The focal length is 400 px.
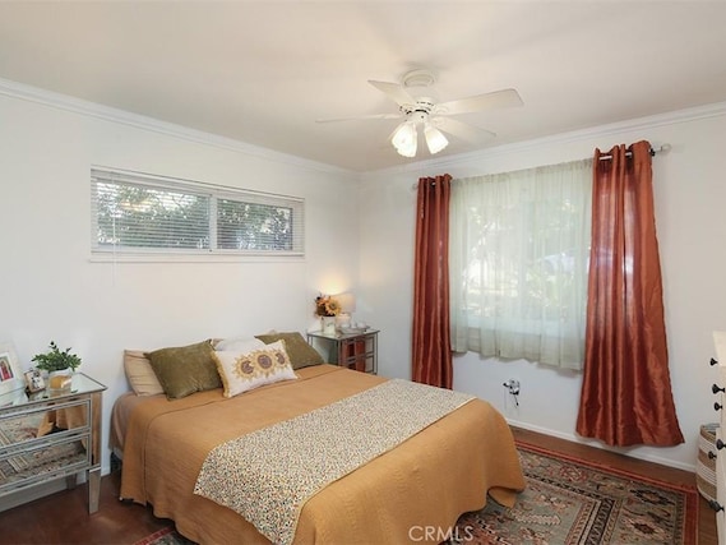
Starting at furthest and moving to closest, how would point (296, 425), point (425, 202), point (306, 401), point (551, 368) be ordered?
point (425, 202)
point (551, 368)
point (306, 401)
point (296, 425)

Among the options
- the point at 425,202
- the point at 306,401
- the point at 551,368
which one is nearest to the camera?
the point at 306,401

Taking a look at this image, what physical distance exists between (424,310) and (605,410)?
1.68 meters

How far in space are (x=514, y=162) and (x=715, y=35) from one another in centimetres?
171

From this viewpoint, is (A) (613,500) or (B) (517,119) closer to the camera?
(A) (613,500)

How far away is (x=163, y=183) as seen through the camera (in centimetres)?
304

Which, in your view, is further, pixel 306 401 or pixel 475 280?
pixel 475 280

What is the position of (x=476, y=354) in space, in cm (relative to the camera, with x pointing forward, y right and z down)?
(378, 107, 77)

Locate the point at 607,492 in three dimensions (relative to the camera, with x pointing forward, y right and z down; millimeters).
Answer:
(2511, 1534, 1373)

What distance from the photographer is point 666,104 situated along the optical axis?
2.59 metres

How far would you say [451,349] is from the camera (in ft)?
12.7

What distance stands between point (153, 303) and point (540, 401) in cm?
319

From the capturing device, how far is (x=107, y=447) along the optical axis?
274cm

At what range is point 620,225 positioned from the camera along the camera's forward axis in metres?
2.88

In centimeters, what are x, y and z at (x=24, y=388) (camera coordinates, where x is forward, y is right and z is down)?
(222, -184, 63)

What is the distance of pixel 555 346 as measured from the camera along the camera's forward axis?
129 inches

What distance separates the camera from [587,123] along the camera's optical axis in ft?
9.66

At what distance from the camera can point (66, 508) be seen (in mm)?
2343

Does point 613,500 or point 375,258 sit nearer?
point 613,500

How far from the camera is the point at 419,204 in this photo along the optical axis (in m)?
3.99

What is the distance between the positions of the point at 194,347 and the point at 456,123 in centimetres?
230

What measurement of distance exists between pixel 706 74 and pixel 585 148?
95 centimetres

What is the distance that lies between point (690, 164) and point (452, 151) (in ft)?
5.76
